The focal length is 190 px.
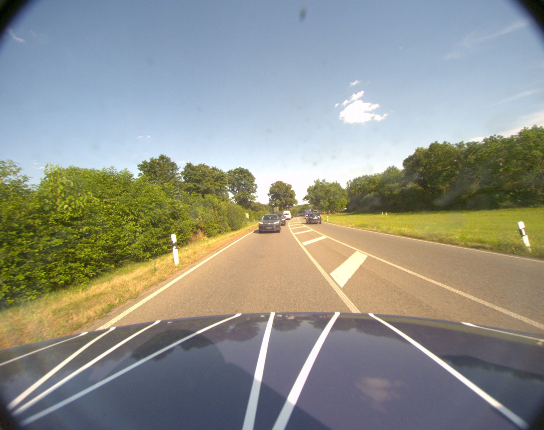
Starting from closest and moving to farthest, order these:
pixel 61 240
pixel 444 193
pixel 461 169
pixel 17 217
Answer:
pixel 17 217 → pixel 61 240 → pixel 461 169 → pixel 444 193

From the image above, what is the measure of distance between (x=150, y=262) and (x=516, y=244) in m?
13.3

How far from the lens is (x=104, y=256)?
5909 millimetres

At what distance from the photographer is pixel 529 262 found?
17.8 feet

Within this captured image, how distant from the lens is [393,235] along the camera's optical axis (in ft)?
39.9

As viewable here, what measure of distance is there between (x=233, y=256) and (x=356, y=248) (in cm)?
549

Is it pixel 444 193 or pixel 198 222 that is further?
pixel 444 193

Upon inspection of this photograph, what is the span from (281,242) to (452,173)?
53.0 m

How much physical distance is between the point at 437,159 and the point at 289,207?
48637mm

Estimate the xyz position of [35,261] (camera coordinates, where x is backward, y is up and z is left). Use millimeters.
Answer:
(-4207, -966, 5233)

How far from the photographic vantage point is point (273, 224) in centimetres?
1564

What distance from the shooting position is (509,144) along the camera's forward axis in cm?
3067

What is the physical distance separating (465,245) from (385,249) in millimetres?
3091

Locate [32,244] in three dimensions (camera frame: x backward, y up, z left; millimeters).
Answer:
(-4233, -595, 5324)

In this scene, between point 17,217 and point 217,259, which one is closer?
point 17,217

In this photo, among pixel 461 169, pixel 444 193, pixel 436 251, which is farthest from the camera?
pixel 444 193

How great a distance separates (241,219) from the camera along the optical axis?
77.0 feet

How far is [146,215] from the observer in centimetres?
693

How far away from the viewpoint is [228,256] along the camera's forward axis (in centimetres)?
807

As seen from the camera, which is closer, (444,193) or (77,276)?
(77,276)

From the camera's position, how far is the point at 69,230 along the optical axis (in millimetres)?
4913

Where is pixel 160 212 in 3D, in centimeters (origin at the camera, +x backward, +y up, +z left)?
(-786, 18, 463)

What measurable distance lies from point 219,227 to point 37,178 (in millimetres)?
11921
